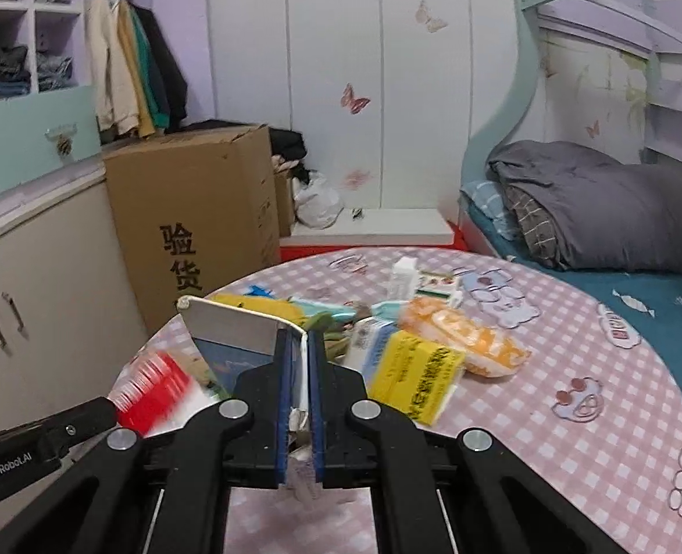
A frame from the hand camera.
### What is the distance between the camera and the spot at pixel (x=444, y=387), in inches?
9.8in

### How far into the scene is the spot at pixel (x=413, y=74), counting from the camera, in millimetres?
1305mm

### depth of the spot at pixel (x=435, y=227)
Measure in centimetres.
139.8cm

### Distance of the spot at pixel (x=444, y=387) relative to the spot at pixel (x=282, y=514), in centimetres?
14.3cm

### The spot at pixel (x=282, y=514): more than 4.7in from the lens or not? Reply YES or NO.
YES

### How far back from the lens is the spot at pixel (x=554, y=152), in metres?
1.234m

